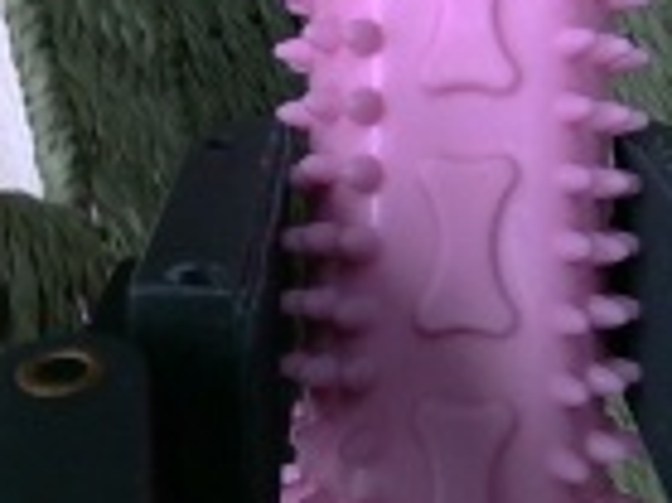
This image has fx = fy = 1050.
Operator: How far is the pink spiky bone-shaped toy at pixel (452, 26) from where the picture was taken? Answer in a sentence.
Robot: In this image, the depth of the pink spiky bone-shaped toy at pixel (452, 26) is roughly 7.3 cm.
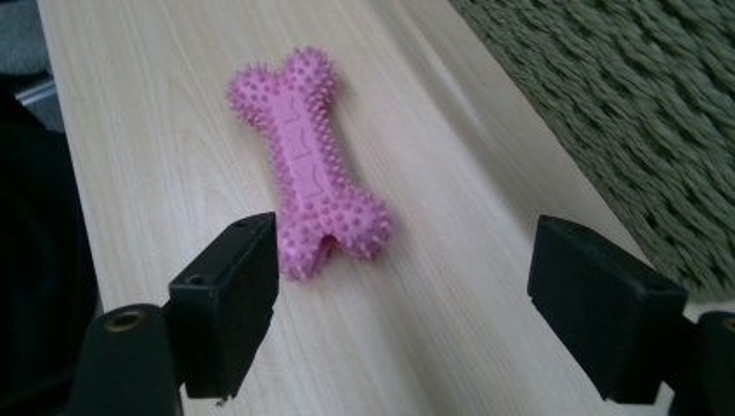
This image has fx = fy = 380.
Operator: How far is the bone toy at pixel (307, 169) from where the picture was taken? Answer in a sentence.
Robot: In this image, the depth of the bone toy at pixel (307, 169) is roughly 16.9 cm.
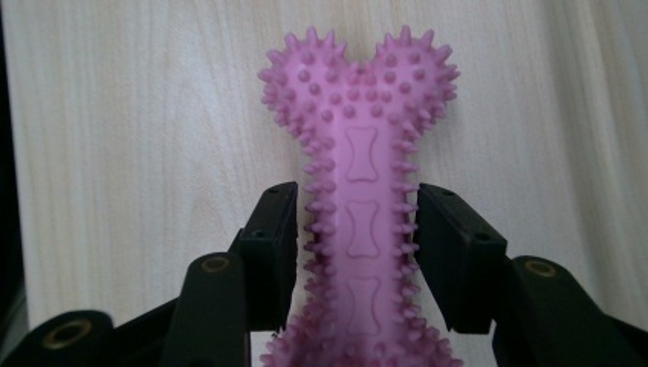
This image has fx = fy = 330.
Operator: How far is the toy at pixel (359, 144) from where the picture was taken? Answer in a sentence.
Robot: In this image, the depth of the toy at pixel (359, 144) is roughly 7.7 cm.
